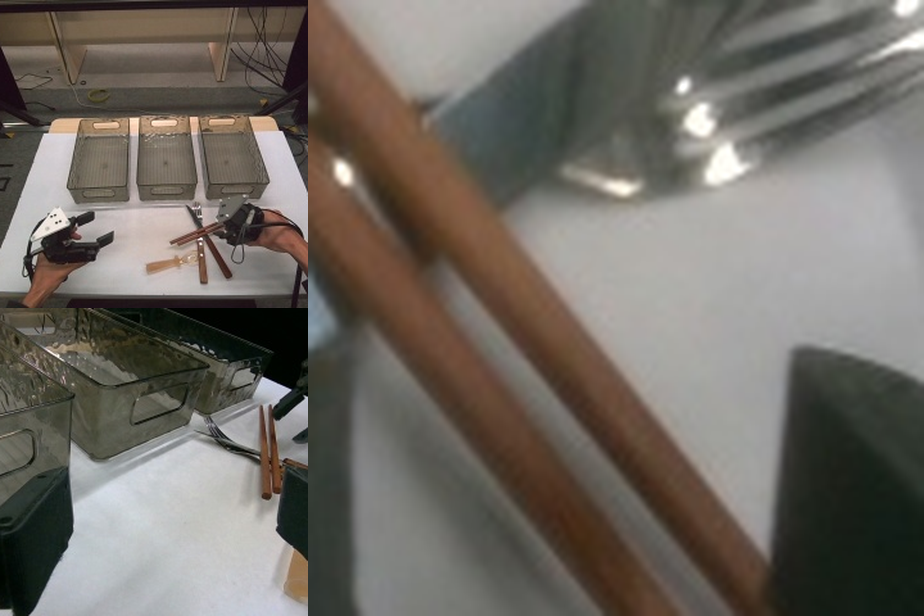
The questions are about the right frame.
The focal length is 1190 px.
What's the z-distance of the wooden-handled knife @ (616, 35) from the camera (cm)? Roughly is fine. About 16 cm.
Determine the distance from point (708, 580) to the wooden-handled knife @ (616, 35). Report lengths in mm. About 70 mm.
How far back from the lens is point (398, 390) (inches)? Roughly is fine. About 5 in.
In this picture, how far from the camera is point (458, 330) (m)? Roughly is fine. About 0.13 m.
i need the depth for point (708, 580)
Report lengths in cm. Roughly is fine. About 14 cm.
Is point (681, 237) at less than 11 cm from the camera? No.
